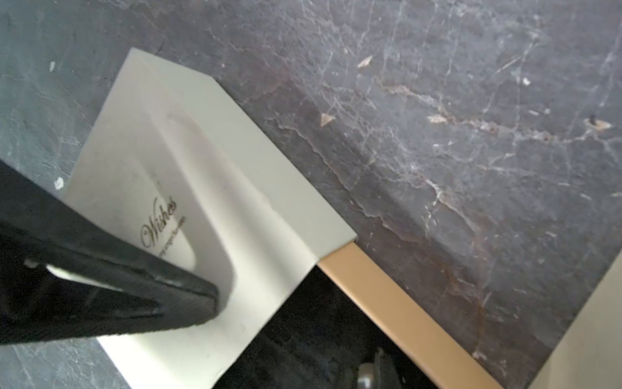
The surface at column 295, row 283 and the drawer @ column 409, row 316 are 3.9 centimeters apart.
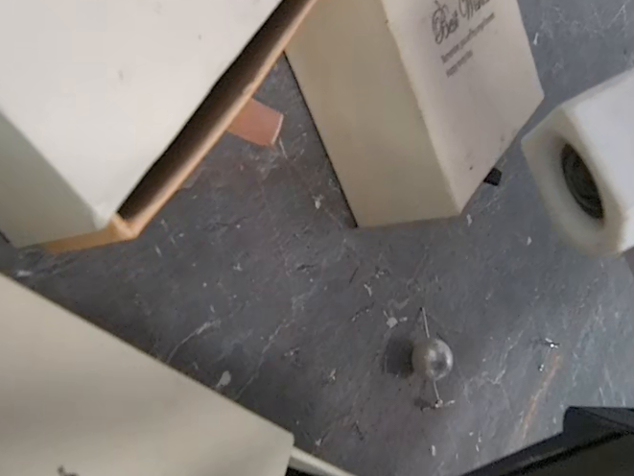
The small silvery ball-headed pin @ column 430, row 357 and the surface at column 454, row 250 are 4.8 centimeters apart.
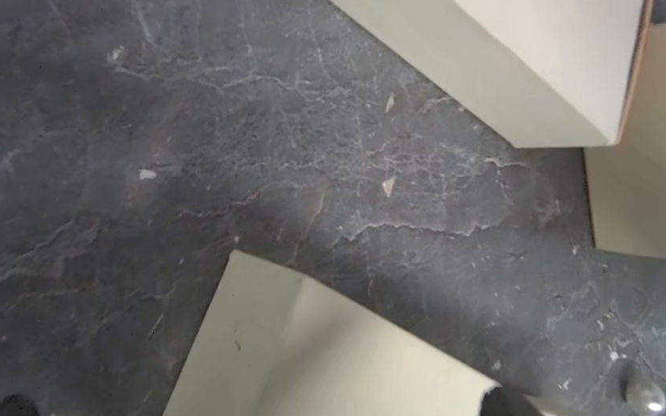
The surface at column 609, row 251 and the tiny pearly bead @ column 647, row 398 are 5.5 centimeters apart.
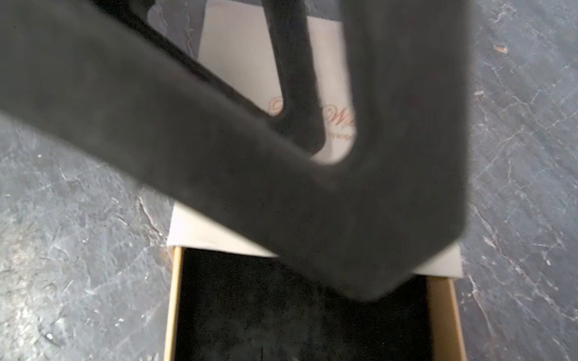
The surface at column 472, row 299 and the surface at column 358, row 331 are 6.5 centimeters apart.
